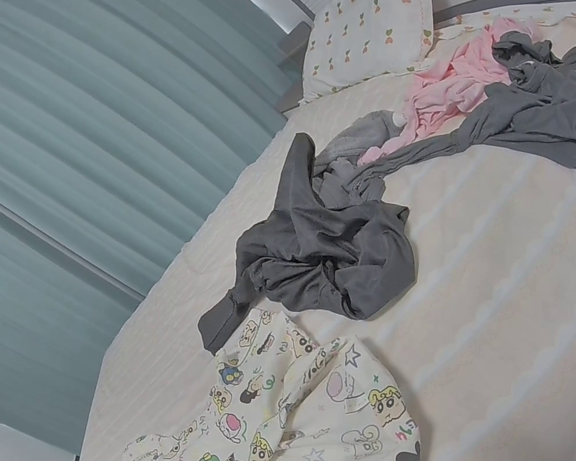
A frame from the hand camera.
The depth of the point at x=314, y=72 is 1.177m.
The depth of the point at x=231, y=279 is 0.739m.
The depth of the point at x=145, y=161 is 1.485m.
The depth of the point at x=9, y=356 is 1.320m.
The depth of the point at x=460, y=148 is 0.457m.
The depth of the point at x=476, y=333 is 0.267m.
